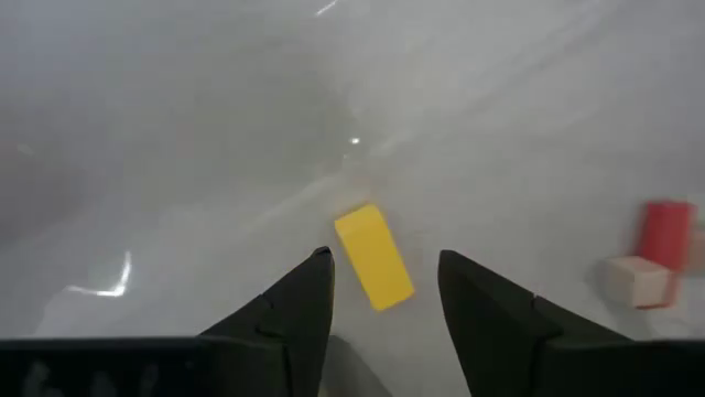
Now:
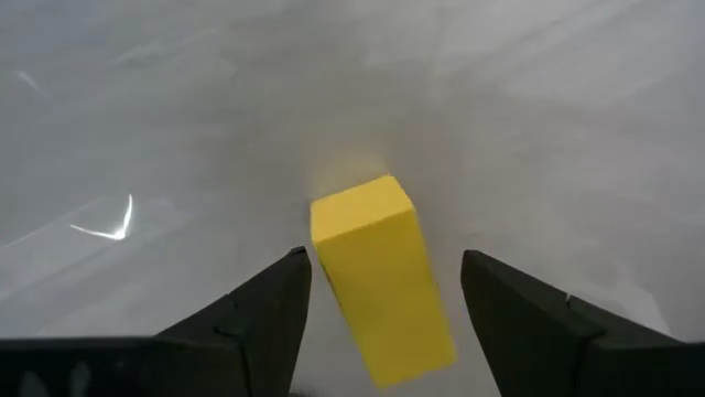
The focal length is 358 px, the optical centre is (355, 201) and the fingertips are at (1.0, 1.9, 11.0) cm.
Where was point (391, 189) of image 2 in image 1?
[372, 211]
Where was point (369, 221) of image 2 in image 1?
[363, 227]
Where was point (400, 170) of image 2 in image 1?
[376, 198]
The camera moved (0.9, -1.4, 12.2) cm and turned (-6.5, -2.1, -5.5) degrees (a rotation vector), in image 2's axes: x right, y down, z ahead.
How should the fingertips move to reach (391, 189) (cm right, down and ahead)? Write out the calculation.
Match in image 1: (372, 211)
Lens distortion: small, but the parallax is too slight for a reliable depth
Depth by eye ≈ 11.1 cm
Right of the camera = (x − centre x) × depth ÷ focal length = (391 − 355) × 11.1 ÷ 358 = 1.1 cm
Down from the camera = (y − centre y) × depth ÷ focal length = (189 − 201) × 11.1 ÷ 358 = -0.4 cm
Offset = (right, down, depth) − fingertips = (1.1, -0.4, 11.1) − (1.0, 1.9, 11.0) = (0.1, -2.3, 0.1) cm
If I closed now, would that point be between the fingertips? no
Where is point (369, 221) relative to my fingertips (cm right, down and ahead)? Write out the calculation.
Match in image 1: (363, 227)
Lens distortion: small, but the parallax is too slight for a reliable depth
Depth by eye ≈ 9.6 cm
Right of the camera = (x − centre x) × depth ÷ focal length = (369 − 355) × 9.6 ÷ 358 = 0.4 cm
Down from the camera = (y − centre y) × depth ÷ focal length = (221 − 201) × 9.6 ÷ 358 = 0.5 cm
Offset = (right, down, depth) − fingertips = (0.4, 0.5, 9.6) − (1.0, 1.9, 11.0) = (-0.6, -1.4, -1.4) cm
If I closed now, would that point be between the fingertips? maybe
